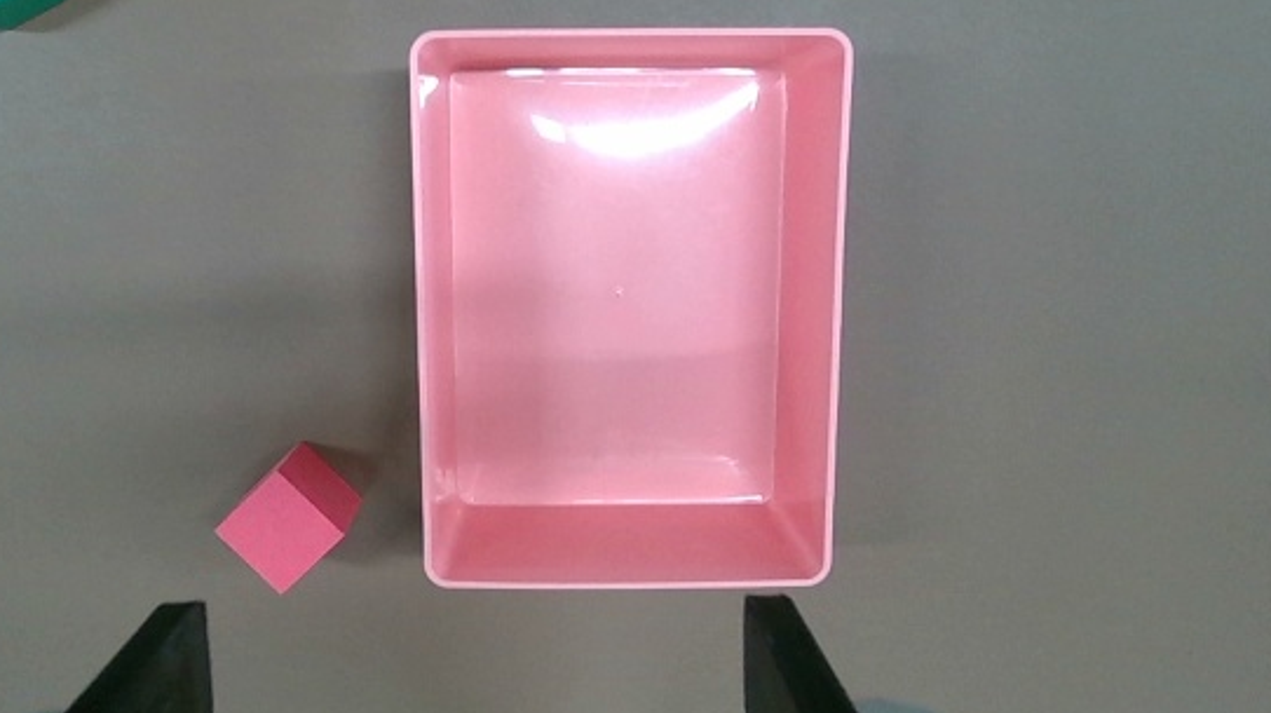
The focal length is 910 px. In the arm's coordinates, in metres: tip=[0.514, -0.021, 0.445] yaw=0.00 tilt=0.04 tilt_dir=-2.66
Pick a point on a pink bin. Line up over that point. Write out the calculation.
Pink bin: at (627, 542)
Where the gripper would land: (539, 282)
Gap right in the picture ≈ 0.055 m
Gap up in the picture ≈ -0.162 m
Picture right, in the arm's axes = (cos(yaw), sin(yaw)) = (cos(0.00), sin(0.00)) = (1.000, 0.000)
Picture up, in the arm's axes = (-sin(yaw), cos(yaw)) = (0.000, 1.000)
Move = gap right * picture right + gap up * picture up = 0.055 * (1.000, 0.000) + (-0.162) * (0.000, 1.000) = (0.055, -0.162) m
Goal = tip + move = (0.514, -0.021) + (0.055, -0.162) = (0.569, -0.183) m
Distance to move = sqrt(0.055^2 + (-0.162)^2) = 0.171 m
Lined up before moving (within 0.02 m)? 0.171 >= 0.02, so no
